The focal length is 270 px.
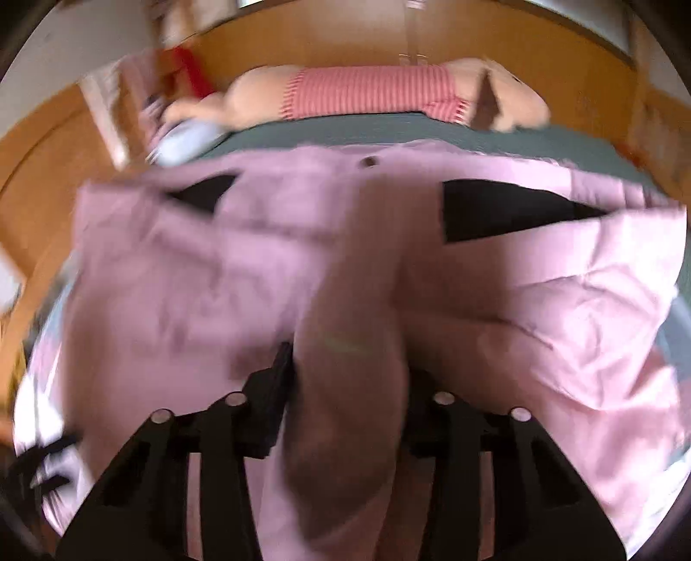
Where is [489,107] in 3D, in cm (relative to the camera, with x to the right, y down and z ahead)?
(39.7, -46.7, 51.2)

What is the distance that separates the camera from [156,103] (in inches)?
21.80

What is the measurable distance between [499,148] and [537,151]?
0.13 metres

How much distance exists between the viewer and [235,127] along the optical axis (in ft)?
2.38

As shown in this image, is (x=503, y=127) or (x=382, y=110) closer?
(x=503, y=127)

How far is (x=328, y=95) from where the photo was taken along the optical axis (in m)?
0.66

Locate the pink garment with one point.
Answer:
[562, 281]

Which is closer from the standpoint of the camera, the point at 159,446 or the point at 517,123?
the point at 159,446

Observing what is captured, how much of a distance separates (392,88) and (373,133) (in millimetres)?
227

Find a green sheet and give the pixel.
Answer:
(432, 134)

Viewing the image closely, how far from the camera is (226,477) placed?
4.3cm

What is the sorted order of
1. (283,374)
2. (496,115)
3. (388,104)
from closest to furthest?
(283,374) < (496,115) < (388,104)

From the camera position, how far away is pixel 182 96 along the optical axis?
0.73m

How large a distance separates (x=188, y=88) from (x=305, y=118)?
55.2 cm

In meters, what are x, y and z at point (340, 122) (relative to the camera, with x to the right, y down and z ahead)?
(-0.002, -0.445, 0.646)

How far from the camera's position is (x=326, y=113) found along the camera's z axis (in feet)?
2.28

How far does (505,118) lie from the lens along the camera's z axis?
519mm

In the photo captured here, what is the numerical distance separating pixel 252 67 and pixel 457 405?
4.069ft

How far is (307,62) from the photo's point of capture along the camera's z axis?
764 millimetres
